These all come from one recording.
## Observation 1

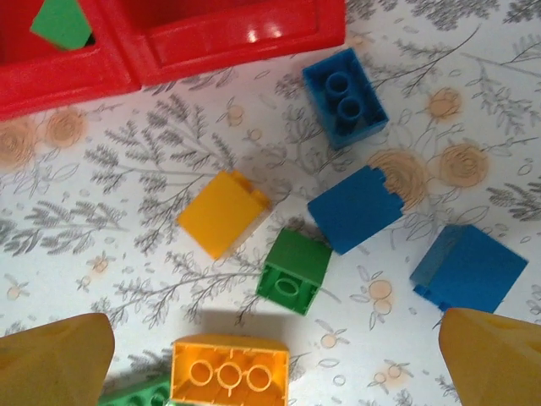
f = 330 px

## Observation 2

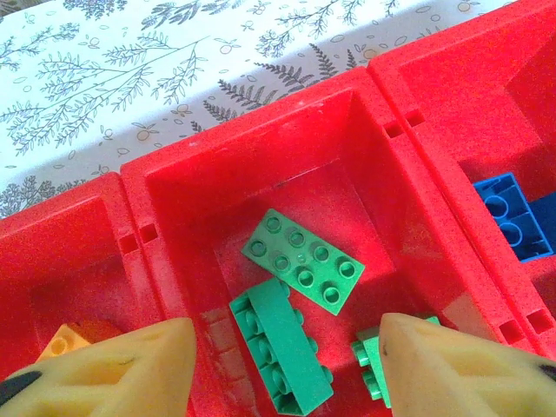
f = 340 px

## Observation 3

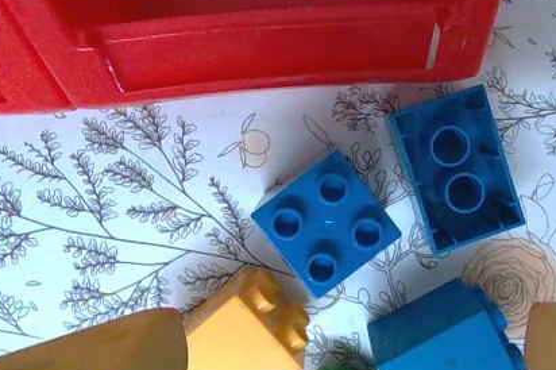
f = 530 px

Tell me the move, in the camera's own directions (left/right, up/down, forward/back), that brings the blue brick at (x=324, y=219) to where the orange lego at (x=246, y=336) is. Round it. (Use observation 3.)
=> Left by 2cm, down by 4cm, forward by 1cm.
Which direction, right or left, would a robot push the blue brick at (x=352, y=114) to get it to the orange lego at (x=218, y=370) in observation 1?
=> Left.
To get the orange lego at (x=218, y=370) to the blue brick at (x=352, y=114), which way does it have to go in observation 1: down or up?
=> Up.
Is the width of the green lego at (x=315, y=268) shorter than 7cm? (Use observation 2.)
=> Yes.
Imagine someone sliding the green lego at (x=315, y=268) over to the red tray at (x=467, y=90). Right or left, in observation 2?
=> Right.
